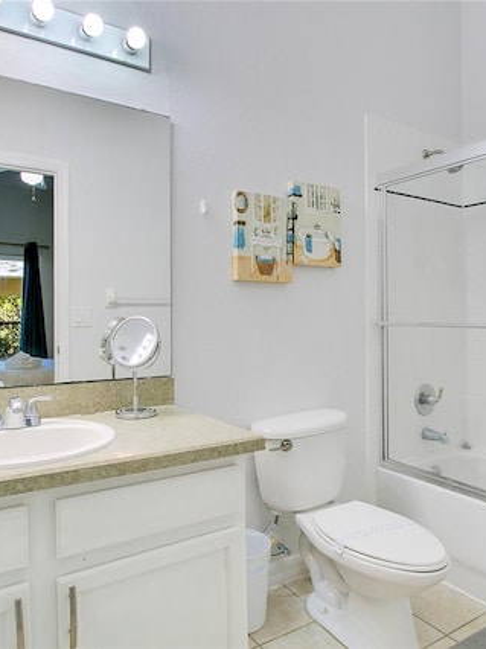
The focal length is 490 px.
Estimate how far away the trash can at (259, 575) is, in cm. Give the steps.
Opposite edges: (255, 530), (258, 631)
Actual size ≈ 37.2 cm
Size in pixels = √((258 − 255)² + (631 − 530)²) = 101 px
Depth = focal length × actual size ÷ size in pixels = 490 × 37.2 ÷ 101 = 180.5 cm
